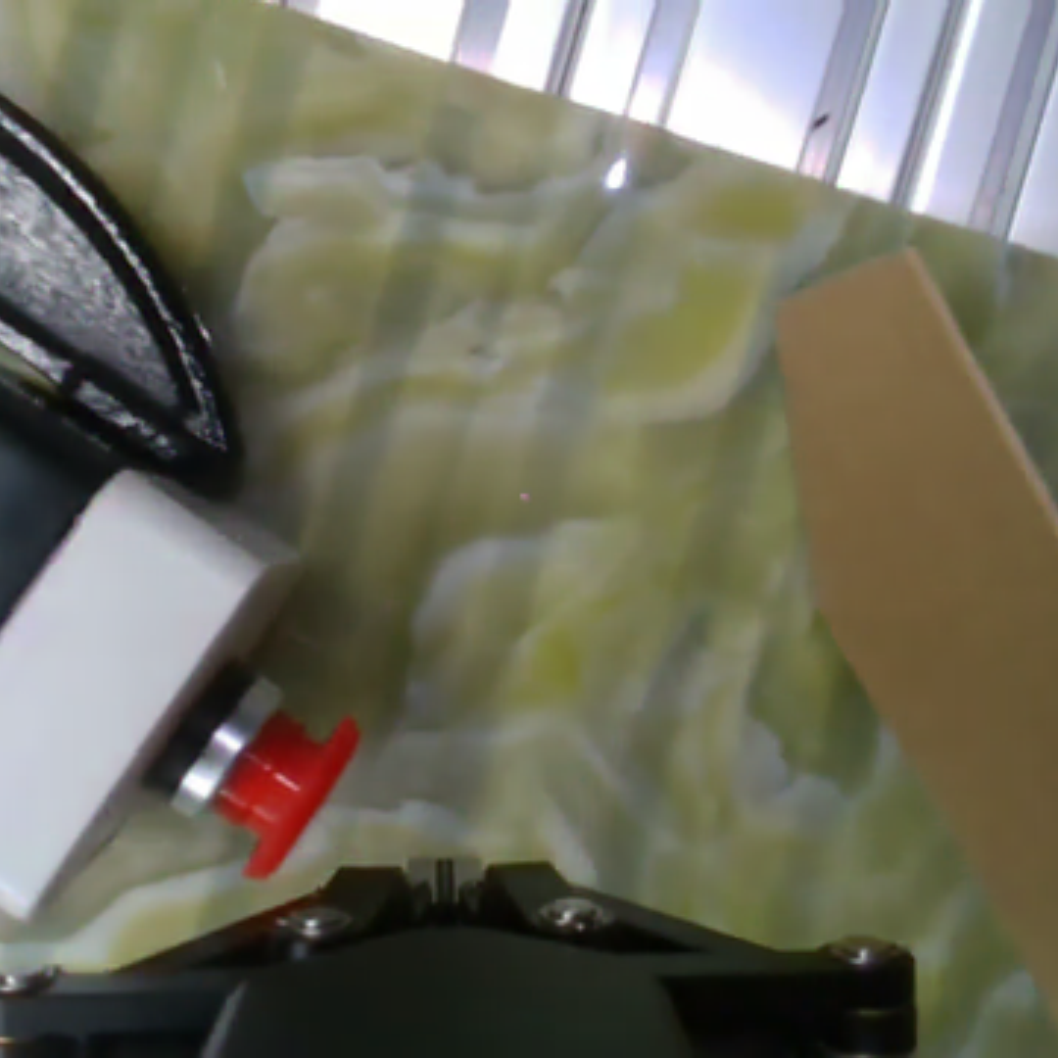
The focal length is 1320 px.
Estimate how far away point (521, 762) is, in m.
0.29
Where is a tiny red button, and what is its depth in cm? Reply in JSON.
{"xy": [292, 792], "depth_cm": 24.5}
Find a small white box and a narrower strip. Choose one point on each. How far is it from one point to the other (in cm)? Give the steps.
Small white box: at (77, 727), depth: about 22.1 cm
Narrower strip: at (1021, 677), depth: about 23.0 cm
Gap across the image: about 16.1 cm
Depth gap = 23.0 - 22.1 = 0.9 cm
Straight-line distance = sqrt(gap across the image^2 + depth gap^2) = sqrt(16.1^2 + 0.9^2) = 16.1 cm
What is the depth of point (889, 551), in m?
0.26
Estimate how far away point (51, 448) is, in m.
0.22
